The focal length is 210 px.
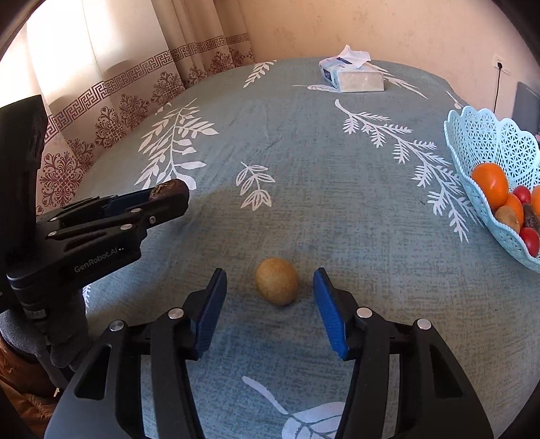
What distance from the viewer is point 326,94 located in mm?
308

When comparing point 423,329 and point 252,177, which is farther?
point 252,177

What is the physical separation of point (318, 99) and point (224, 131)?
0.16 m

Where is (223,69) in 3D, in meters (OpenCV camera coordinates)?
(-0.194, -0.637, 0.711)

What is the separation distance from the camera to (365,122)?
0.23m

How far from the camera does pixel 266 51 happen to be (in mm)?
894

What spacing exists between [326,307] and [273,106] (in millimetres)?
319

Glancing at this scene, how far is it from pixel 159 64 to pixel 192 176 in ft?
1.84

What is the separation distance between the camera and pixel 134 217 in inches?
4.24

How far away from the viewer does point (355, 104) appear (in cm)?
26.9

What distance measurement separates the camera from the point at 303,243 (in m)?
0.15

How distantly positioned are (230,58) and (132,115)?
477 mm

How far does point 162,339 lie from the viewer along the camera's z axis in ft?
0.19

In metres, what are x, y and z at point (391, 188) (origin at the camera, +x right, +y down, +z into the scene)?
(0.107, -0.028, 0.162)

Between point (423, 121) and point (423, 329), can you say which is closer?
point (423, 329)

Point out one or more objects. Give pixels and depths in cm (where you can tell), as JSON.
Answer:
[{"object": "small tan round fruit", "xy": [276, 281], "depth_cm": 11.1}, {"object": "light blue lattice basket", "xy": [488, 141]}]

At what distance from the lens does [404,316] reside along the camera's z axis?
0.10 metres

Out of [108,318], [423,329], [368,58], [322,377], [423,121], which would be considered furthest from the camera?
[368,58]
